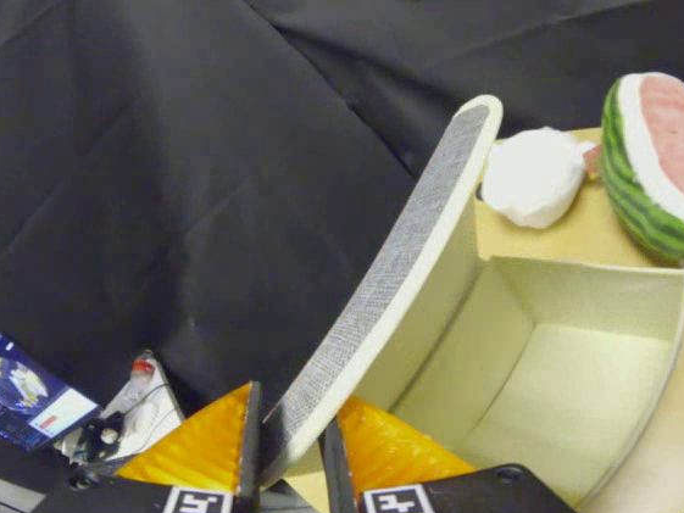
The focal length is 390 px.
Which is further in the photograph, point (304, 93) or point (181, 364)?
point (181, 364)

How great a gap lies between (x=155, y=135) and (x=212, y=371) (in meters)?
0.777

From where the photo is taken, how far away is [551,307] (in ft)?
1.291

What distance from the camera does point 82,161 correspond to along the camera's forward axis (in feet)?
2.490

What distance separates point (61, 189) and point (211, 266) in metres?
0.449

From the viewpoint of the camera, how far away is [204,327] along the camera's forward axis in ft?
3.373

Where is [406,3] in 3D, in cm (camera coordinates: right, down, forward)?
(14.9, -57.5, 62.6)

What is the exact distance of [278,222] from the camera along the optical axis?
1.001 metres

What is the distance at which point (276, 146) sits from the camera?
0.934 meters

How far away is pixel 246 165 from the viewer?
0.924 meters

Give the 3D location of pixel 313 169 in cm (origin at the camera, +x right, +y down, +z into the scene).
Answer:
(-7.0, -25.4, 98.8)

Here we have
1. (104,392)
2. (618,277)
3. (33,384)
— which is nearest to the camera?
(618,277)

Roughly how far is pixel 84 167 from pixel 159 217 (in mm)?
239

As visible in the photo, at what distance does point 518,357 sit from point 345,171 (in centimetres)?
74.4

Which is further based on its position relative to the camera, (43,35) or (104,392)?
(104,392)

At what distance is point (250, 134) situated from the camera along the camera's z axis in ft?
2.956

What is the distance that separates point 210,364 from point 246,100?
851 mm

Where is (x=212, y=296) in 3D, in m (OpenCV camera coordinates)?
(-0.340, 0.129, 1.007)

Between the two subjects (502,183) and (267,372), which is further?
(267,372)

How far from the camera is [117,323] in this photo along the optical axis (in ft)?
3.032

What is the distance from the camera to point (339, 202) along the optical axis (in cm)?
104.5

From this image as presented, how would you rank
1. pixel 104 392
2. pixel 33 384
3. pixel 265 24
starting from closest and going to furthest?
pixel 33 384
pixel 265 24
pixel 104 392

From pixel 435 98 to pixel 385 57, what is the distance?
0.519 feet
